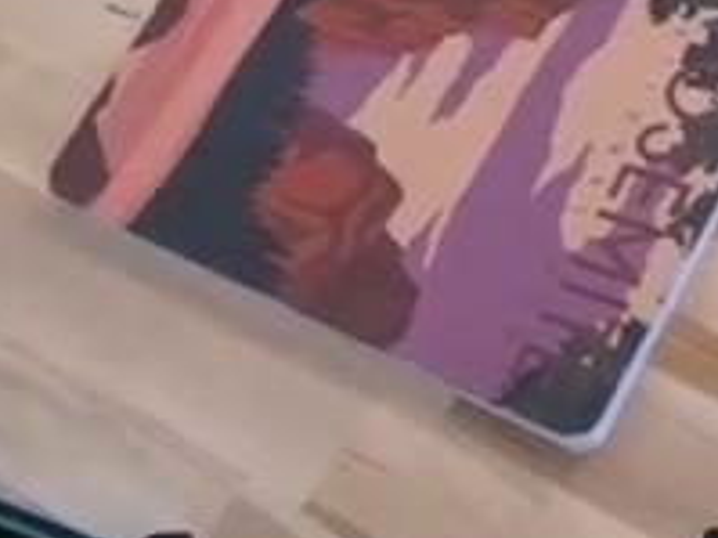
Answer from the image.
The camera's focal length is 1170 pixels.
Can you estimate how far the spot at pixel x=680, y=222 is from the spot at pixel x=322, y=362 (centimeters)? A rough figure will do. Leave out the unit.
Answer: 12
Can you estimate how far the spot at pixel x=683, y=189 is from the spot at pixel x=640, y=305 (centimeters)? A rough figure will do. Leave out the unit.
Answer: 4
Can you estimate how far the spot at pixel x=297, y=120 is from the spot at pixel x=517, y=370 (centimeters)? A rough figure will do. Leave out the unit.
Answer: 12
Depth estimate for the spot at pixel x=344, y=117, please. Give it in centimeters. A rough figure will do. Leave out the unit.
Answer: 40
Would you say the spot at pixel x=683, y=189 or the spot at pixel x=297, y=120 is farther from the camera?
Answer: spot at pixel x=297, y=120
